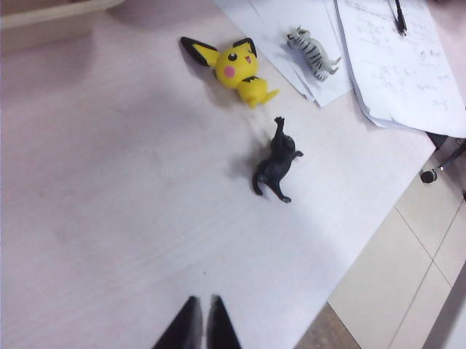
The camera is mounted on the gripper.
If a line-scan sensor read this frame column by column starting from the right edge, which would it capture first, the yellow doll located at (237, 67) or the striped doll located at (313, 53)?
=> the striped doll
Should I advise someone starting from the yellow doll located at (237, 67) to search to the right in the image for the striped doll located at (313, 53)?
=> yes
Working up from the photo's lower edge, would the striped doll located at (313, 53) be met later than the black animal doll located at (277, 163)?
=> yes
